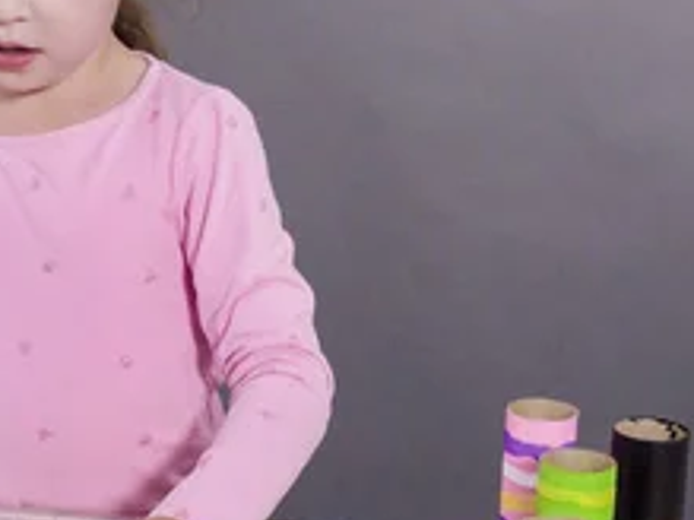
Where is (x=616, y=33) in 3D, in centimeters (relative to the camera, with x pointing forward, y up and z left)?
(238, 26, -30)

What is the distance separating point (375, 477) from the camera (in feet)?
8.27

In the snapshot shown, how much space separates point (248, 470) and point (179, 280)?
342 millimetres

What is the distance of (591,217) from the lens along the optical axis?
243cm

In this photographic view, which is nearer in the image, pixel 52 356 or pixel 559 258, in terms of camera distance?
pixel 52 356

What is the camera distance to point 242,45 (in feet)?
7.90

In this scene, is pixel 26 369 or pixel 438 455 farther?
pixel 438 455

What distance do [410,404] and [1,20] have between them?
1.12 m

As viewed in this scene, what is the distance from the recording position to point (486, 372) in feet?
8.15

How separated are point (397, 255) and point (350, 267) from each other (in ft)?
0.19

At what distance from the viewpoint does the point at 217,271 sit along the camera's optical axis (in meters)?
1.62

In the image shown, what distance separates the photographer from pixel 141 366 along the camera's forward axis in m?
1.66

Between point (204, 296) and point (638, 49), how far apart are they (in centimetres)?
92

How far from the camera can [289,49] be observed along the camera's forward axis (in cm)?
240

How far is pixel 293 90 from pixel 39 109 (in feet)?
2.54

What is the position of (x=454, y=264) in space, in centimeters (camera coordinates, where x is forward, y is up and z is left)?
(245, -1, -13)

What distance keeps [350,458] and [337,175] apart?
0.36m

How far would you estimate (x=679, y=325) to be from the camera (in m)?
2.45

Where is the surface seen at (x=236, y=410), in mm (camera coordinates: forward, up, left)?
(1440, -107, 78)

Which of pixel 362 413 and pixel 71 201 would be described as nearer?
pixel 71 201

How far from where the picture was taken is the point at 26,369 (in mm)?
1659
